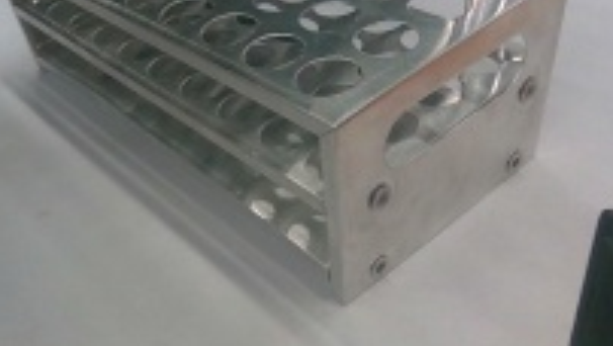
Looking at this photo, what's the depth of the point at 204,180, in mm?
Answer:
Around 275 mm.
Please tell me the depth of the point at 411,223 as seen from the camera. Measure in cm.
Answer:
Around 22.4 cm.
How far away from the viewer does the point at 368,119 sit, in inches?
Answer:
Around 7.2 in.
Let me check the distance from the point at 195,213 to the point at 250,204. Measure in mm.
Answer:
Around 32 mm.
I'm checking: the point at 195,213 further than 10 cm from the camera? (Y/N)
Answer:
Y.
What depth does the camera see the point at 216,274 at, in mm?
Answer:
Around 235 mm.
